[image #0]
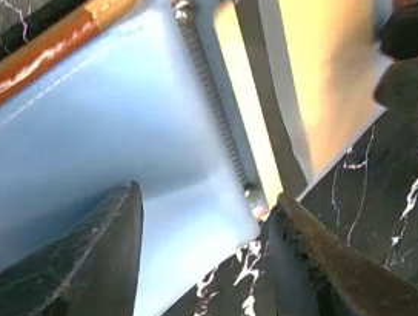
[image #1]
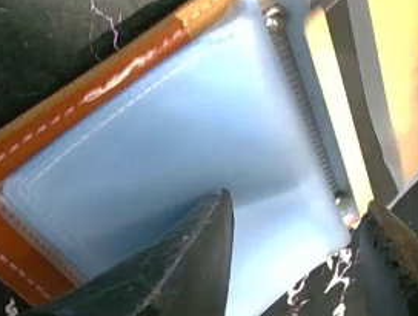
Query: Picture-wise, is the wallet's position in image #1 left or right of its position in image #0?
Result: Right
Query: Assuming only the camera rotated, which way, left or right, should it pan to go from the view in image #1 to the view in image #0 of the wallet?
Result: Right
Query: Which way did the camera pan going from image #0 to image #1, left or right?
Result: Left
